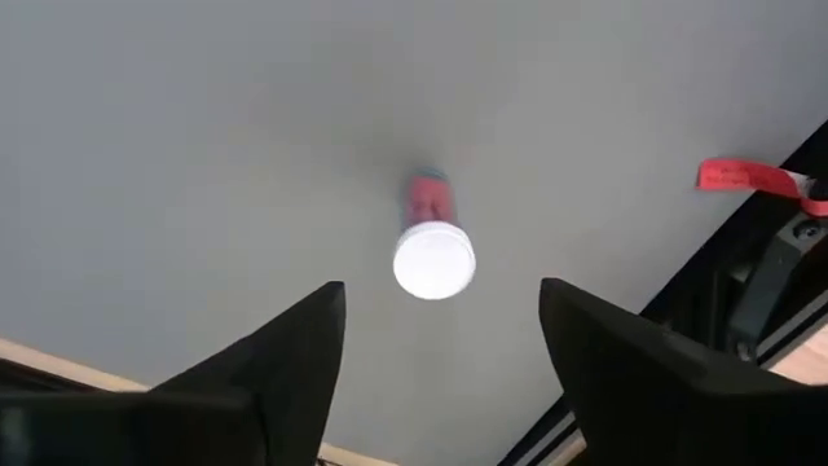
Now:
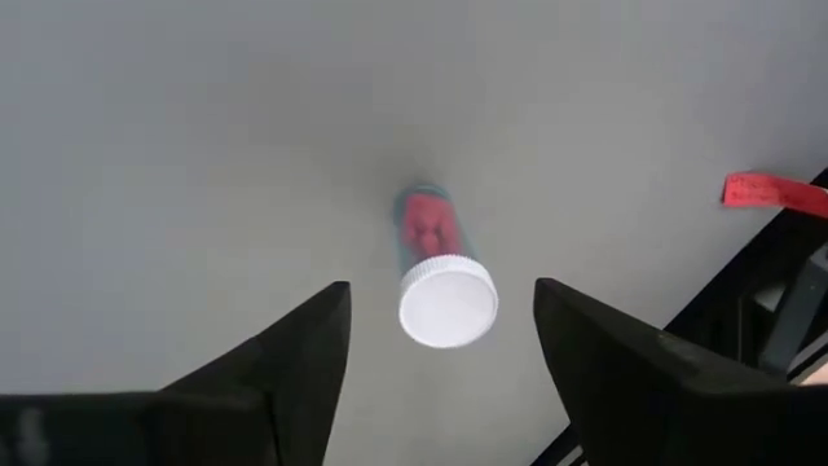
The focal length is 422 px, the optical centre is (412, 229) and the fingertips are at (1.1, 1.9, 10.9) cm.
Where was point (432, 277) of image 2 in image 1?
[421, 238]
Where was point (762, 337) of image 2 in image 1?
[732, 305]
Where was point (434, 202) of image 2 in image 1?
[432, 184]
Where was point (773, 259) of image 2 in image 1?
[746, 239]
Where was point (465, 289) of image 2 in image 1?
[448, 247]
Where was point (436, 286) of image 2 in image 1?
[424, 245]
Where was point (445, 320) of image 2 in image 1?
[433, 275]
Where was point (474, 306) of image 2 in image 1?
[456, 263]
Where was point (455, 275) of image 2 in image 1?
[440, 236]
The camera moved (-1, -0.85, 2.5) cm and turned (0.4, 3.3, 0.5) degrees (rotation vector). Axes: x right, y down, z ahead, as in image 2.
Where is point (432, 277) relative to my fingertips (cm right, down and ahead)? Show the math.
Same point in image 1: (421, 238)
Lens distortion: small
Without the rotation = (421, 238) rotated by (-0.4, -3.3, -0.5) degrees = (397, 241)
Disparity in y = 241 - 277 = -36 px
Pixels from centre = 241 - 229 = 12 px
Depth = (focal length × move down - pixels from centre × move ahead) / disparity = (422 × (-0.85) - 12 × 2.5) / (-36) = (-358.7 - 30) / (-36) = -388.7 / (-36) = 10.8 cm
Right of the camera = (x - centre x) × depth / focal length = (432 - 412) × 10.8 / 422 = 0.5 cm
Down from the camera = (y - centre y) × depth / focal length = (277 - 229) × 10.8 / 422 = 1.2 cm
From the fingertips = (right, down, depth) - fingertips = (0.5, 1.2, 10.8) - (1.1, 1.9, 10.9) = (-0.6, -0.7, -0.1) cm
Would closing now pinch that exact spot? yes
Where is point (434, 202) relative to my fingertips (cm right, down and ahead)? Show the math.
Same point in image 1: (432, 184)
Lens distortion: small
Without the rotation = (432, 184) rotated by (-0.4, -3.3, -0.5) degrees = (407, 187)
Disparity in x = 407 - 434 = -27 px
Pixels from centre = 407 - 412 = -5 px
Depth = (focal length × move right - pixels from centre × move ahead) / disparity = (422 × (-1) - (-5) × 2.5) / (-27) = (-422 - (-12.5)) / (-27) = -409.5 / (-27) = 15.2 cm
Right of the camera = (x - centre x) × depth / focal length = (434 - 412) × 15.2 / 422 = 0.8 cm
Down from the camera = (y - centre y) × depth / focal length = (202 - 229) × 15.2 / 422 = -1.0 cm
From the fingertips = (right, down, depth) - fingertips = (0.8, -1.0, 15.2) - (1.1, 1.9, 10.9) = (-0.3, -2.9, 4.3) cm
Would closing now pinch that exact spot? no
